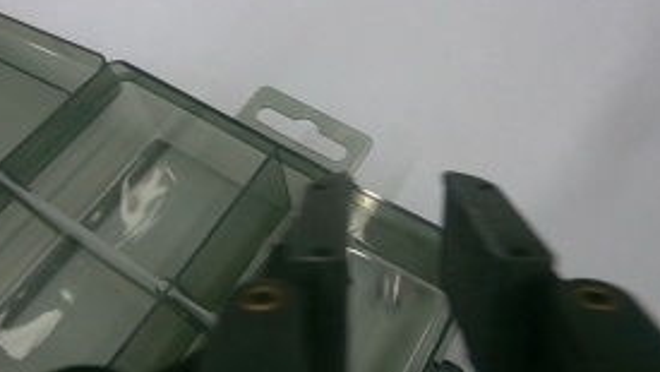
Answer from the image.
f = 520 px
1. What is the distance between the camera and pixel (565, 270)? Answer in a sentence.
I'd estimate 16.7 centimeters.
2. Which object, pixel (538, 219) or pixel (351, 32), has more distance to the camera? Answer in a sentence.
Pixel (351, 32) is farther.
3. What's the distance to pixel (104, 195) from the camera position? Tell me briefly.
About 18.9 centimeters.
